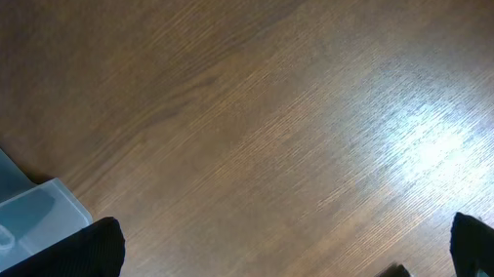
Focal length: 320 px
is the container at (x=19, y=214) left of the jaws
Yes
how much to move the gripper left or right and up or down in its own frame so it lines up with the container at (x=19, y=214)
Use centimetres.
Left: 23.5 centimeters; down: 12.7 centimeters
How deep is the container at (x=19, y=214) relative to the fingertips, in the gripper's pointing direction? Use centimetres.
Roughly 15.2 centimeters
